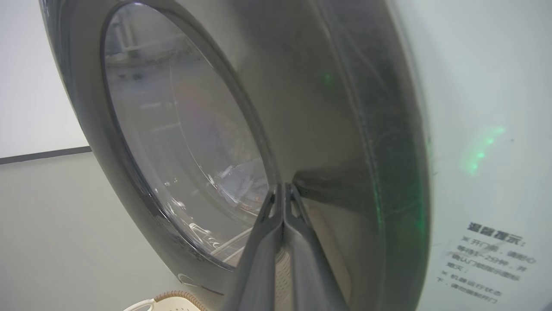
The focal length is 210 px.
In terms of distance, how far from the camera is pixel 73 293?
0.53 m

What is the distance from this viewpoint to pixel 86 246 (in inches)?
26.20

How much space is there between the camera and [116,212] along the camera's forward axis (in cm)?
80.5

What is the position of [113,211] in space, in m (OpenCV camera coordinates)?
(-0.633, 0.227, 0.814)

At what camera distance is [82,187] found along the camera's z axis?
0.95 metres

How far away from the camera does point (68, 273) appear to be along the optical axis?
0.58 meters

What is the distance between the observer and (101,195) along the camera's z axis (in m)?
0.90

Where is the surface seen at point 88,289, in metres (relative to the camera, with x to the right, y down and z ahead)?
(-0.504, 0.368, 0.541)

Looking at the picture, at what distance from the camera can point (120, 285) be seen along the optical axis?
554mm

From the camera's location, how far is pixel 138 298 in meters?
0.52

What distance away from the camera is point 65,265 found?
601 mm
